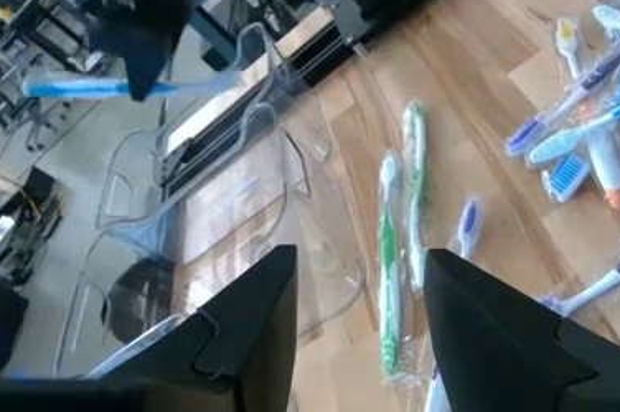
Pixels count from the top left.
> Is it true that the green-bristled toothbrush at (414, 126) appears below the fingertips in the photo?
no
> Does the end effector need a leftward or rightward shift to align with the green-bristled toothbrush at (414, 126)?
right
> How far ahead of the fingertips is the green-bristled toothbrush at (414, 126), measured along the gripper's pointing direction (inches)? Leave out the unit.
14.2
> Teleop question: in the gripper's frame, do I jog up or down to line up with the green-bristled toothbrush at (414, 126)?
down
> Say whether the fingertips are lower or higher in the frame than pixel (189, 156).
lower
